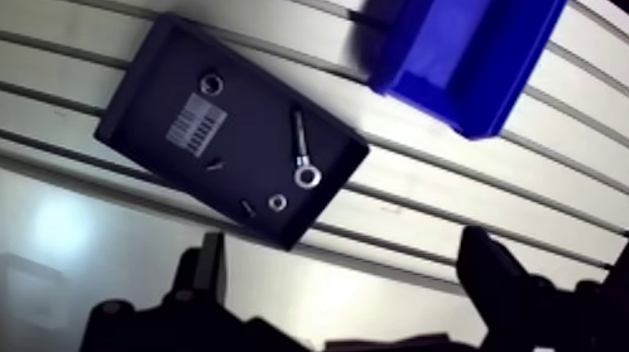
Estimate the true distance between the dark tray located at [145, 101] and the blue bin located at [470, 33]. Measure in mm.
They're about 296 mm apart.

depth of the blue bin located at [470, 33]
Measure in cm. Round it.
Close to 41 cm.

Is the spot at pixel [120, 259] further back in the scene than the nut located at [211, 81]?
yes

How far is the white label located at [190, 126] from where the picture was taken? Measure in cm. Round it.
42 cm.

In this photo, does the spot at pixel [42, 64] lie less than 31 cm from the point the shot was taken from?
no

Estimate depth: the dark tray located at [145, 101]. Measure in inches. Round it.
Estimated at 16 in.

